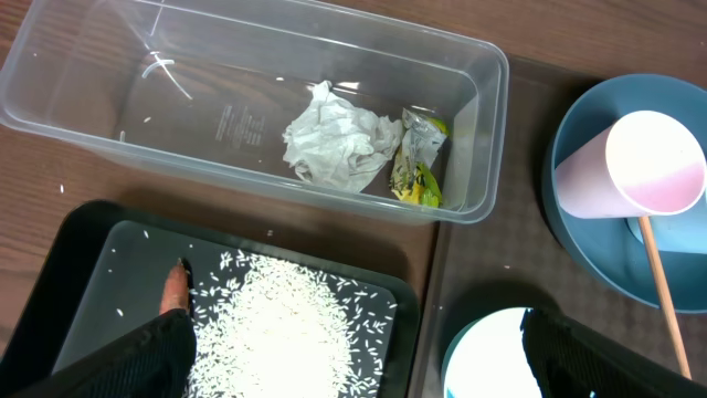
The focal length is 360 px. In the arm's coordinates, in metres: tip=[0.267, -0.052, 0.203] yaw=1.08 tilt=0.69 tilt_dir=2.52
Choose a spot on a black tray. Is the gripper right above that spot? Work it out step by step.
Black tray: at (38, 342)
Where the gripper would land: (328, 296)
Gap right in the picture ~ -0.209 m
Gap up in the picture ~ -0.032 m
Picture right, in the arm's axes = (cos(yaw), sin(yaw)) = (cos(1.08), sin(1.08)) = (0.471, 0.882)
Picture up, in the arm's axes = (-sin(yaw), cos(yaw)) = (-0.882, 0.471)
Move = gap right * picture right + gap up * picture up = -0.209 * (0.471, 0.882) + (-0.032) * (-0.882, 0.471) = (-0.070, -0.199) m
Goal = tip + move = (0.267, -0.052) + (-0.070, -0.199) = (0.197, -0.251) m
Length of the move = sqrt((-0.070)**2 + (-0.199)**2) = 0.211 m
Lined up (within 0.02 m)? 0.211 >= 0.02, so no
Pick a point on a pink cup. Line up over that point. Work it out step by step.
Pink cup: at (632, 176)
Where the gripper would land: (328, 296)
Gap right in the picture ~ 0.221 m
Gap up in the picture ~ 0.090 m
Picture right, in the arm's axes = (cos(yaw), sin(yaw)) = (cos(1.08), sin(1.08)) = (0.471, 0.882)
Picture up, in the arm's axes = (-sin(yaw), cos(yaw)) = (-0.882, 0.471)
Move = gap right * picture right + gap up * picture up = 0.221 * (0.471, 0.882) + 0.090 * (-0.882, 0.471) = (0.025, 0.237) m
Goal = tip + move = (0.267, -0.052) + (0.025, 0.237) = (0.292, 0.185) m
Length of the move = sqrt(0.025**2 + 0.237**2) = 0.238 m
Lined up to begin with (within 0.02 m)? 0.238 >= 0.02, so no
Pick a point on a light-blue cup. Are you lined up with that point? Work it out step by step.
Light-blue cup: at (678, 230)
Where the gripper would land: (328, 296)
Gap right in the picture ~ 0.267 m
Gap up in the picture ~ 0.052 m
Picture right, in the arm's axes = (cos(yaw), sin(yaw)) = (cos(1.08), sin(1.08)) = (0.471, 0.882)
Picture up, in the arm's axes = (-sin(yaw), cos(yaw)) = (-0.882, 0.471)
Move = gap right * picture right + gap up * picture up = 0.267 * (0.471, 0.882) + 0.052 * (-0.882, 0.471) = (0.080, 0.260) m
Goal = tip + move = (0.267, -0.052) + (0.080, 0.260) = (0.347, 0.208) m
Length of the move = sqrt(0.080**2 + 0.260**2) = 0.272 m
Lined up (within 0.02 m)? 0.272 >= 0.02, so no
